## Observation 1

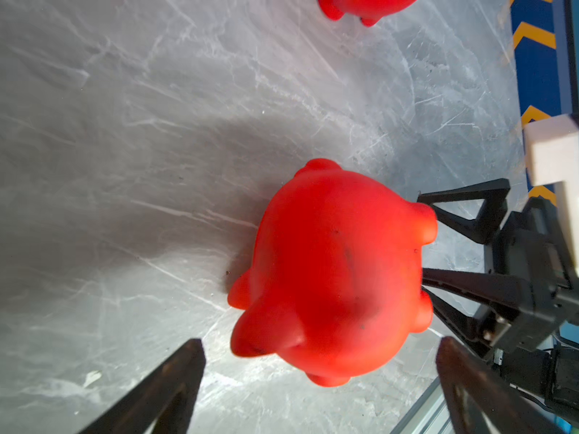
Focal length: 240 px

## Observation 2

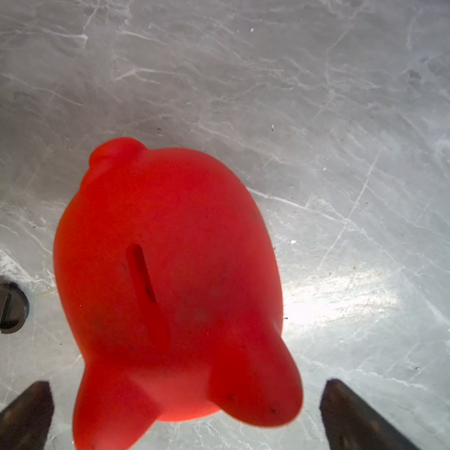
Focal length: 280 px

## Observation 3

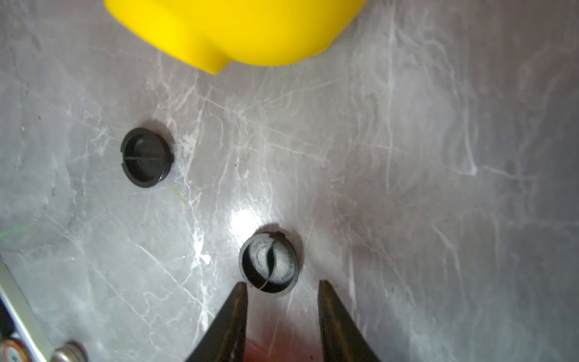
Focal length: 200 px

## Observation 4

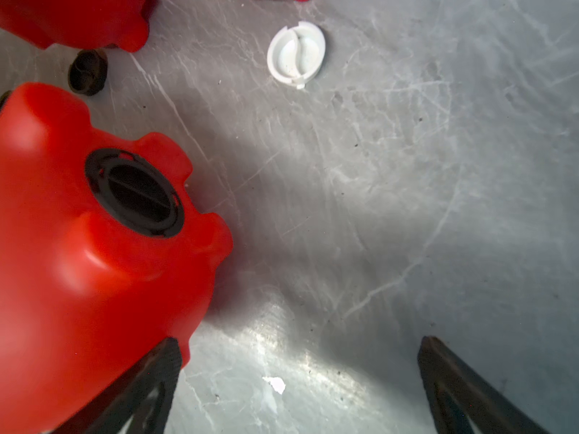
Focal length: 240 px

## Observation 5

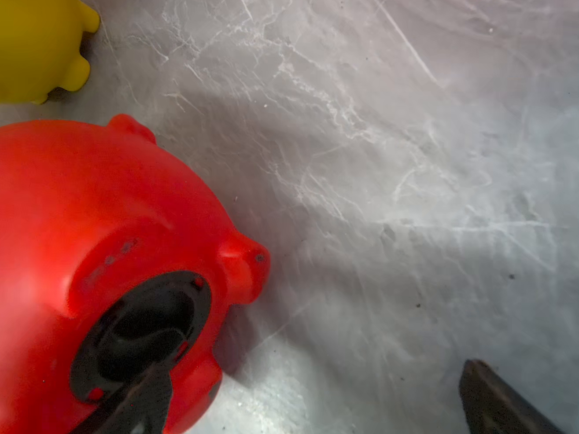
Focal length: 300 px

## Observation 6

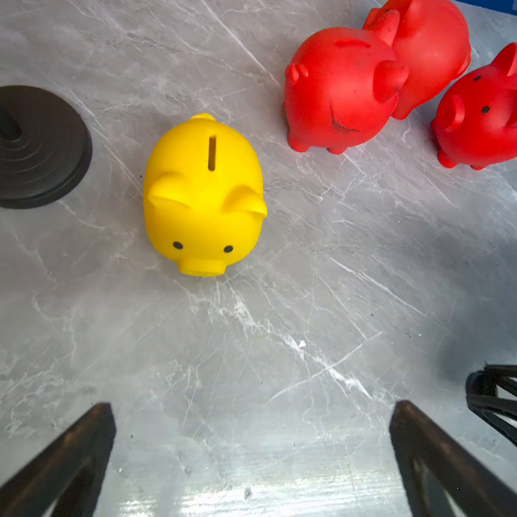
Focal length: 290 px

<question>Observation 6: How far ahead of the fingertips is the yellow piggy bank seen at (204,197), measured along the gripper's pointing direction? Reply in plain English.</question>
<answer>Roughly 128 millimeters.</answer>
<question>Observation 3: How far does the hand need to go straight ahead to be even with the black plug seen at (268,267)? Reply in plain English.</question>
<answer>I'd say 24 millimeters.</answer>
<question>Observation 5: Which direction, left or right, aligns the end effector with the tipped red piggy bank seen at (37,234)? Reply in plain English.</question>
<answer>Easy: left.</answer>
